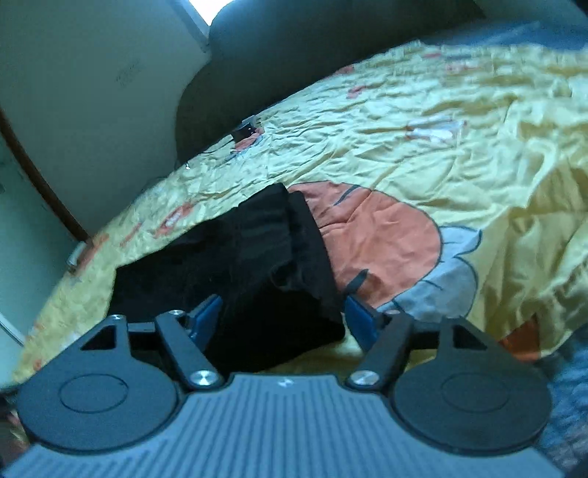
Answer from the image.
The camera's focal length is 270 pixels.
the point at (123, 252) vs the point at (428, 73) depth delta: 11.0 centimeters
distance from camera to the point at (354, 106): 41.6 centimeters
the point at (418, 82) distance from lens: 36.4 centimeters
